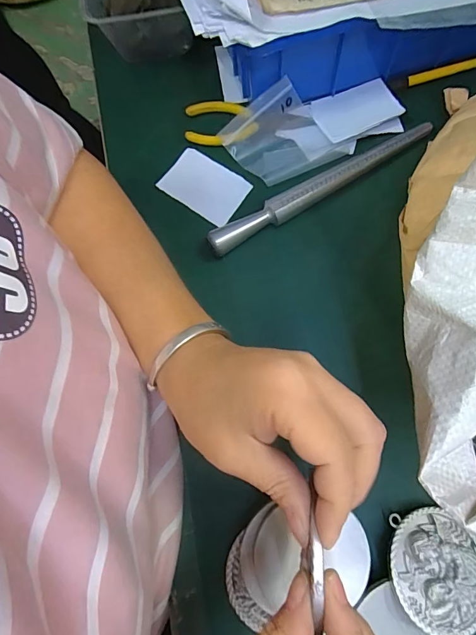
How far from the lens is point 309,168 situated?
362 mm

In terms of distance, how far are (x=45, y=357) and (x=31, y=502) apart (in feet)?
0.19

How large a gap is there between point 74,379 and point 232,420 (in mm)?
74

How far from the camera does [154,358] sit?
215 mm

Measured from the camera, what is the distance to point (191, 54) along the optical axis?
419 millimetres

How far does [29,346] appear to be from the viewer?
16.5cm

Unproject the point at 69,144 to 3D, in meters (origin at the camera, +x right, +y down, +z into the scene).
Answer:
(-0.104, -0.108, 0.250)

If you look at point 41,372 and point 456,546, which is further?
point 456,546

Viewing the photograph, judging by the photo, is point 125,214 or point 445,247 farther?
point 125,214

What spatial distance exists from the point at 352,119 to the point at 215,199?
15.5cm

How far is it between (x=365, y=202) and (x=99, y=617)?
34.4cm

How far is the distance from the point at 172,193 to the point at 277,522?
0.943 ft

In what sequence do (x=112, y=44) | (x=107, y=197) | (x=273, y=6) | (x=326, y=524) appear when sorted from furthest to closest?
(x=112, y=44) → (x=273, y=6) → (x=107, y=197) → (x=326, y=524)

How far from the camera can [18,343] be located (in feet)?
0.53

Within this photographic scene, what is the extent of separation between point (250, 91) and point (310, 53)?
0.07m

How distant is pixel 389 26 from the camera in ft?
0.96

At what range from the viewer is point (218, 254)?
0.34 m

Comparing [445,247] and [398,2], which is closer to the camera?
[445,247]

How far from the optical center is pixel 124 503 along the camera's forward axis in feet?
0.70

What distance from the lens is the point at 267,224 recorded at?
0.35m

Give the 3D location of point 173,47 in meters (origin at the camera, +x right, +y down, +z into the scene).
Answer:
(-0.065, -0.280, 0.408)

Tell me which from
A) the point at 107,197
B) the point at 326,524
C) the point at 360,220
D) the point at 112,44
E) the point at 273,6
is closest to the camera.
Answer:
the point at 326,524

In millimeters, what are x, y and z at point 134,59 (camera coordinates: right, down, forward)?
(-109, -276, 423)
